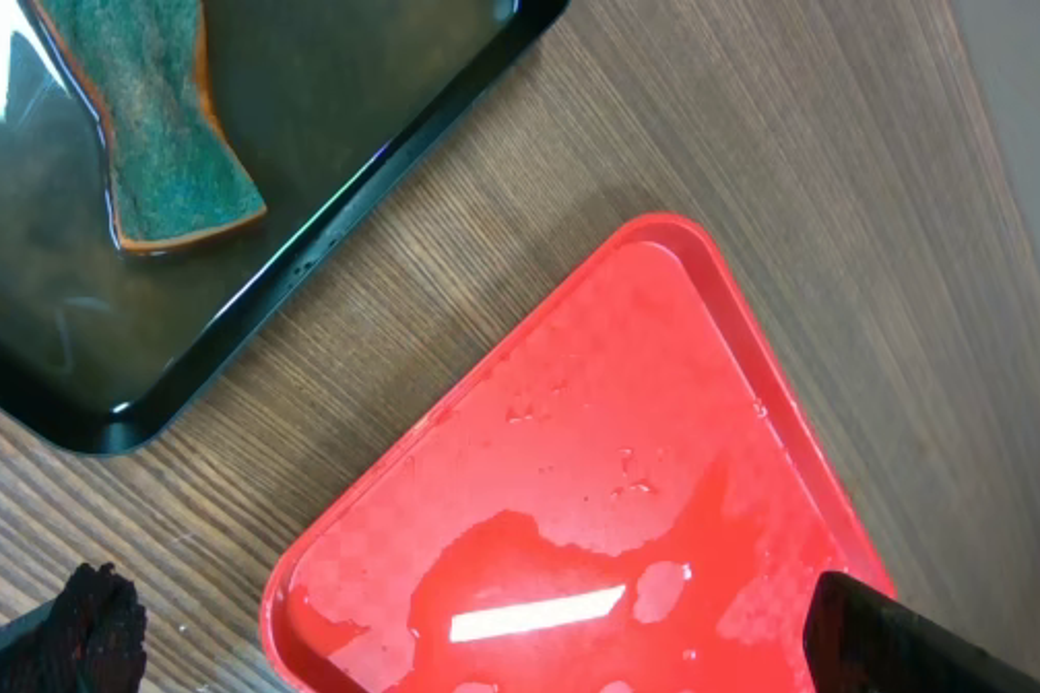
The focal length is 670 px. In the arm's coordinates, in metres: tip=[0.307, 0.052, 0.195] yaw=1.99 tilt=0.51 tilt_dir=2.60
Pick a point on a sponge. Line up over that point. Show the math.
Sponge: pixel (131, 42)
Where the gripper would land: (262, 375)
Error right in the picture ≈ -0.042 m
Error up in the picture ≈ 0.117 m
Picture right, in the arm's axes = (cos(yaw), sin(yaw)) = (cos(1.99), sin(1.99)) = (-0.407, 0.913)
Picture up, in the arm's axes = (-sin(yaw), cos(yaw)) = (-0.913, -0.407)
Move = error right × picture right + error up × picture up = -0.042 × (-0.407, 0.913) + 0.117 × (-0.913, -0.407) = (-0.090, -0.086) m
Target = tip + move = (0.307, 0.052) + (-0.090, -0.086) = (0.217, -0.034) m
Length of the move = √((-0.090)² + (-0.086)²) = 0.124 m
Lined up already (within 0.02 m)? 0.124 ≥ 0.02, so no
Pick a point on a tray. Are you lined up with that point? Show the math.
Tray: pixel (89, 333)
Where the gripper would land: (262, 375)
Error right in the picture ≈ -0.063 m
Error up in the picture ≈ 0.021 m
Picture right, in the arm's axes = (cos(yaw), sin(yaw)) = (cos(1.99), sin(1.99)) = (-0.407, 0.913)
Picture up, in the arm's axes = (-sin(yaw), cos(yaw)) = (-0.913, -0.407)
Move = error right × picture right + error up × picture up = -0.063 × (-0.407, 0.913) + 0.021 × (-0.913, -0.407) = (0.006, -0.066) m
Target = tip + move = (0.307, 0.052) + (0.006, -0.066) = (0.313, -0.014) m
Length of the move = √(0.006² + (-0.066)²) = 0.066 m
Lined up (within 0.02 m)? 0.066 ≥ 0.02, so no
